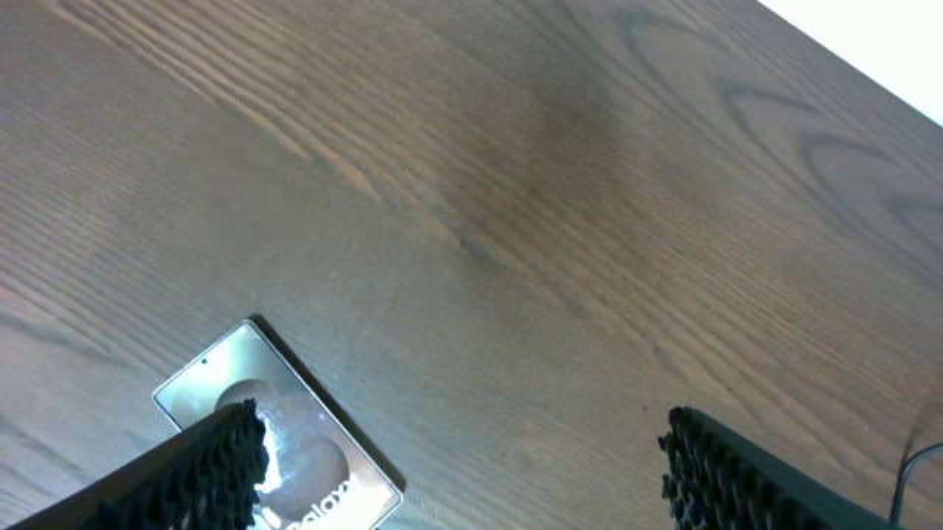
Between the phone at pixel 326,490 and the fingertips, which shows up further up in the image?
In the image, the fingertips appear further up.

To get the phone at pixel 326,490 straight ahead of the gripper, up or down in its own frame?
Shift down.

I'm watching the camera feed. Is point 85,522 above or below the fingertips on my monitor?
Point 85,522 appears below the fingertips in the 2D image.

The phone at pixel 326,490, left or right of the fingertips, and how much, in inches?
3.9 inches left, more or less.

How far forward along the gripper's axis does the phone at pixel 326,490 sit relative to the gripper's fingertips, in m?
Approximately 0.149 meters.

